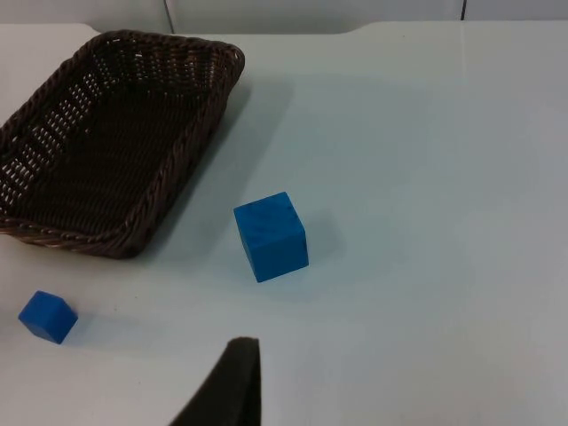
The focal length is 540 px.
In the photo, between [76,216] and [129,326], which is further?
[76,216]

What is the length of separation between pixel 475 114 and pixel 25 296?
48.7 cm

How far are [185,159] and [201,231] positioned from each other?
0.232 ft

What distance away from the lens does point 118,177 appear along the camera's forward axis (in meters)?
0.561

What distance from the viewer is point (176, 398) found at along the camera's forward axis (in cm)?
41.4

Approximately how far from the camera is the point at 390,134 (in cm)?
58.3

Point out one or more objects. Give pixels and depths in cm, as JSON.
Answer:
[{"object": "small blue cube", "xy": [49, 316], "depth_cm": 43.7}, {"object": "basket", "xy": [191, 146], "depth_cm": 52.3}]

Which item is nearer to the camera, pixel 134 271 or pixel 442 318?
pixel 442 318

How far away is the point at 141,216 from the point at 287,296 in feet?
0.471

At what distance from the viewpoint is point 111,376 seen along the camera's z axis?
431mm

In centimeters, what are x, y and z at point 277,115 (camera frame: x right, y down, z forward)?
(-0.7, -13.0, 62.3)

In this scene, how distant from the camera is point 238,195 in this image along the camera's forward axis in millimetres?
546

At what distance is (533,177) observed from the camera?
20.64 inches

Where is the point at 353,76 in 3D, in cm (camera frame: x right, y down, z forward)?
(8.5, -18.4, 65.6)

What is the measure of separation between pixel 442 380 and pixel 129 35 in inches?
19.64

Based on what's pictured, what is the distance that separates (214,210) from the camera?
0.536 meters

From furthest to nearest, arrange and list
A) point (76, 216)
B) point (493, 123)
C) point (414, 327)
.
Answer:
point (493, 123) → point (76, 216) → point (414, 327)

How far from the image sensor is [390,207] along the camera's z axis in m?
0.517
